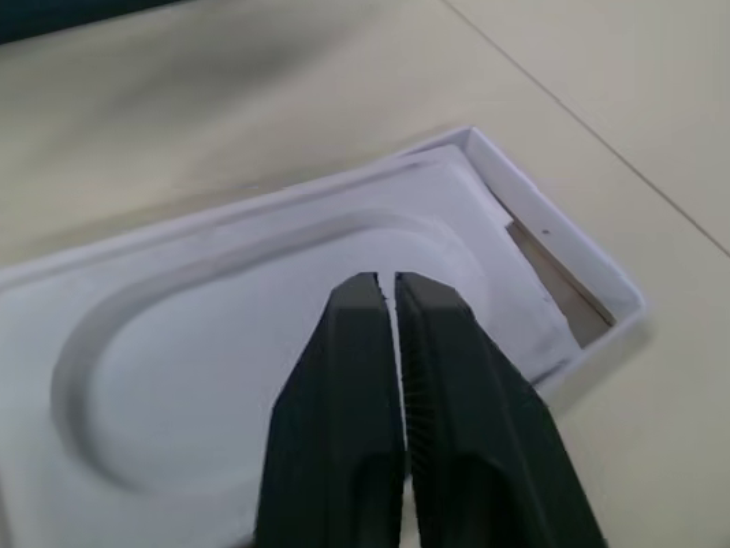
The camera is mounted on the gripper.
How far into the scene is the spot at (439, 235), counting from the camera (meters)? 0.191 meters
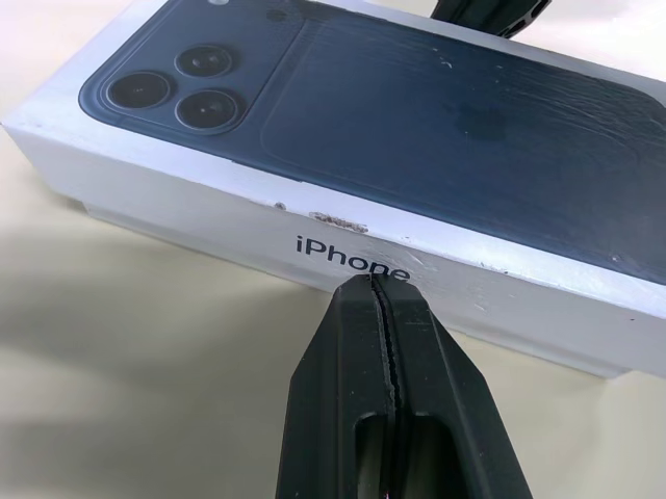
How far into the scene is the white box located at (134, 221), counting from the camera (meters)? 0.124 meters
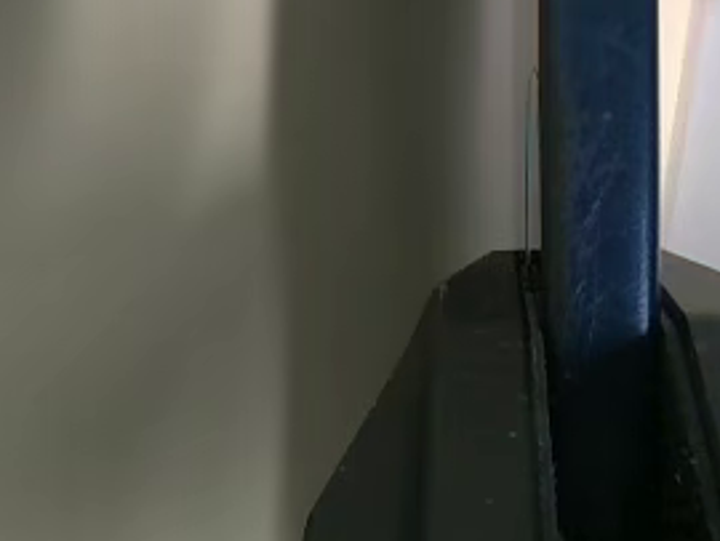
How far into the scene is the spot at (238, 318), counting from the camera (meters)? 0.117 meters
